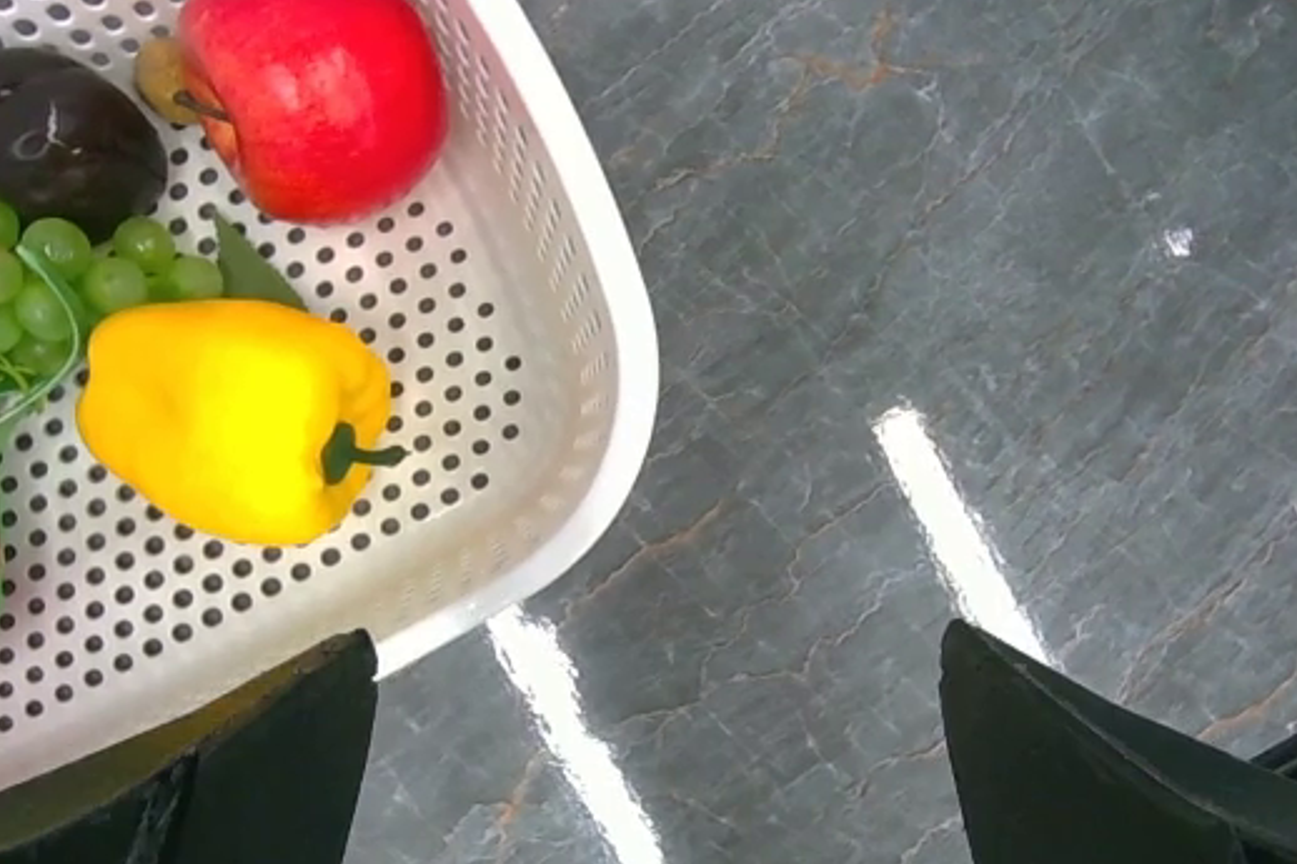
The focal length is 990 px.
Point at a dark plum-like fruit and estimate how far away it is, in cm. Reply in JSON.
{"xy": [48, 141], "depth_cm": 28.8}
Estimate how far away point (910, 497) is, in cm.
36.4
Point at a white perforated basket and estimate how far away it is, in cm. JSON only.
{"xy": [522, 349], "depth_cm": 35.0}
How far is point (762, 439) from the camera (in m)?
0.36
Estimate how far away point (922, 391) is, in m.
0.36
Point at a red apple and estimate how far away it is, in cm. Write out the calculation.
Location: (306, 78)
Edge pixels: (234, 127), (422, 18)
Size in pixels = sqrt((422 - 234)**2 + (127 - 18)**2) = 217 px
Real size ~ 6.3 cm
Distance = focal length * real size / size in pixels = 990 * 6.3 / 217 = 28.7 cm
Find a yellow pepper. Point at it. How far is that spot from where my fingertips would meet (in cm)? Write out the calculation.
Where the fingertips would meet: pixel (654, 650), depth ~ 14.9 cm
Yellow pepper: pixel (229, 419), depth ~ 28.0 cm
Forward = object depth - fingertip depth = 28.0 - 14.9 = 13.1 cm
Right of the fingertips ~ -12.3 cm
Down from the fingertips ~ -4.9 cm
Total distance = sqrt(forward**2 + right**2 + down**2) = sqrt(13.1**2 + (-12.3)**2 + (-4.9)**2) = 18.6 cm
